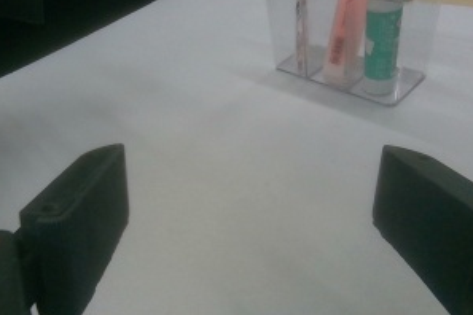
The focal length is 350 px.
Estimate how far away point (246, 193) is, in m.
0.242
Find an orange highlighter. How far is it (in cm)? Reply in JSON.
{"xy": [343, 34], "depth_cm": 26.8}
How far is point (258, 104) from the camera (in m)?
0.317
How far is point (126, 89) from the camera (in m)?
0.387
